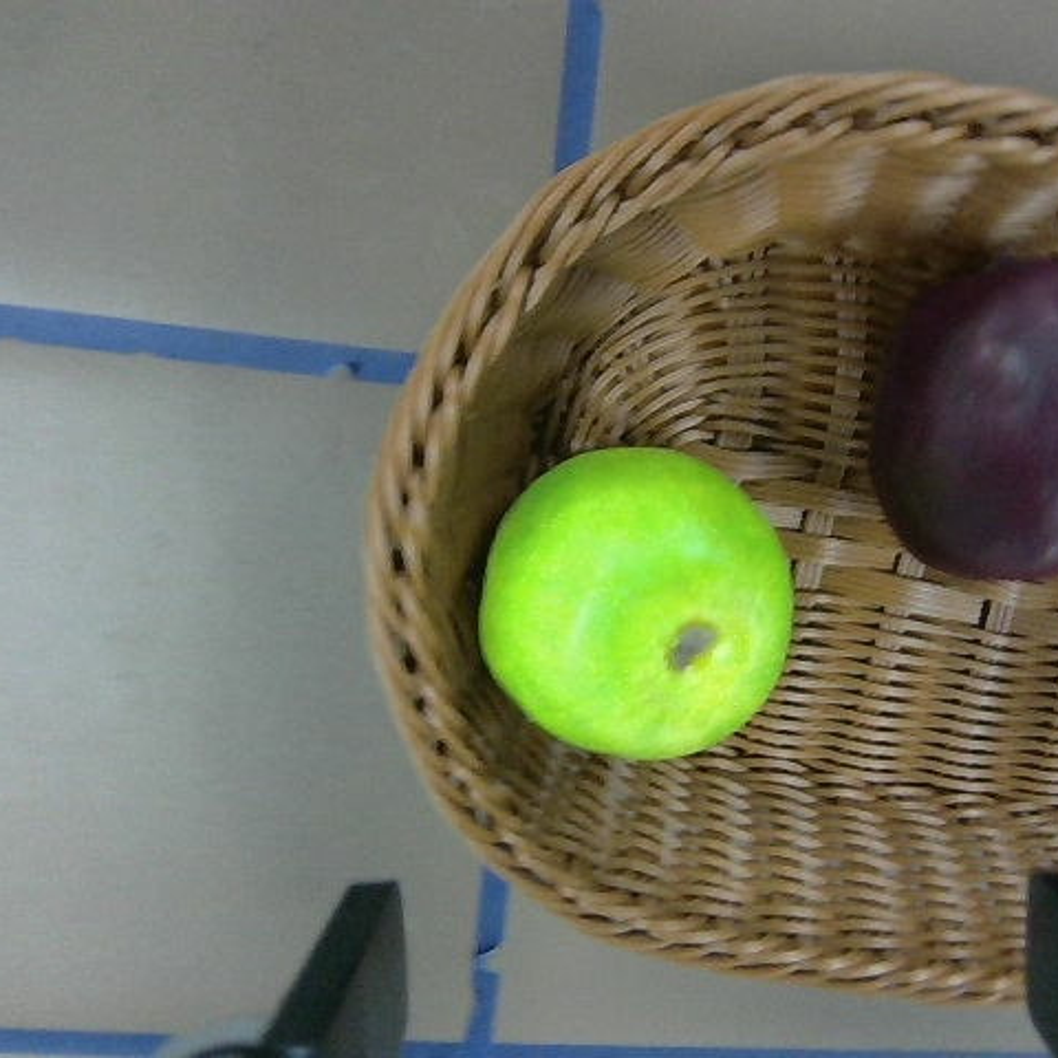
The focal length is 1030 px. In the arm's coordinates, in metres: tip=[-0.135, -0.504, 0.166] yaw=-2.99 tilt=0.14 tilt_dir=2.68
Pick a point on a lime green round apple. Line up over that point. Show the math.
Lime green round apple: at (640, 589)
Going straight down, the gripper lands at: (637, 691)
Gap right in the picture ≈ 0.001 m
Gap up in the picture ≈ 0.026 m
Picture right, in the arm's axes = (cos(yaw), sin(yaw)) = (cos(-2.99), sin(-2.99)) = (-0.989, -0.151)
Picture up, in the arm's axes = (-sin(yaw), cos(yaw)) = (0.151, -0.989)
Move = gap right × picture right + gap up × picture up = 0.001 × (-0.989, -0.151) + 0.026 × (0.151, -0.989) = (0.003, -0.026) m
New position = tip + move = (-0.135, -0.504) + (0.003, -0.026) = (-0.132, -0.530) m
Length of the move = √(0.003² + (-0.026)²) = 0.026 m
Lined up already (within 0.02 m)? 0.026 ≥ 0.02, so no
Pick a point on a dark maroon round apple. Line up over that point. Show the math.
Dark maroon round apple: at (1028, 413)
Going straight down, the gripper lands at: (637, 691)
Gap right in the picture ≈ 0.096 m
Gap up in the picture ≈ 0.066 m
Picture right, in the arm's axes = (cos(yaw), sin(yaw)) = (cos(-2.99), sin(-2.99)) = (-0.989, -0.151)
Picture up, in the arm's axes = (-sin(yaw), cos(yaw)) = (0.151, -0.989)
Move = gap right × picture right + gap up × picture up = 0.096 × (-0.989, -0.151) + 0.066 × (0.151, -0.989) = (-0.085, -0.080) m
New position = tip + move = (-0.135, -0.504) + (-0.085, -0.080) = (-0.220, -0.584) m
Length of the move = √((-0.085)² + (-0.080)²) = 0.117 m
Lined up already (within 0.02 m)? 0.117 ≥ 0.02, so no
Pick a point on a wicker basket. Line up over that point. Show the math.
Wicker basket: at (699, 292)
Going straight down, the gripper lands at: (637, 691)
Gap right in the picture ≈ 0.027 m
Gap up in the picture ≈ 0.098 m
Picture right, in the arm's axes = (cos(yaw), sin(yaw)) = (cos(-2.99), sin(-2.99)) = (-0.989, -0.151)
Picture up, in the arm's axes = (-sin(yaw), cos(yaw)) = (0.151, -0.989)
Move = gap right × picture right + gap up × picture up = 0.027 × (-0.989, -0.151) + 0.098 × (0.151, -0.989) = (-0.012, -0.101) m
New position = tip + move = (-0.135, -0.504) + (-0.012, -0.101) = (-0.147, -0.605) m
Length of the move = √((-0.012)² + (-0.101)²) = 0.102 m
Lined up already (within 0.02 m)? 0.102 ≥ 0.02, so no
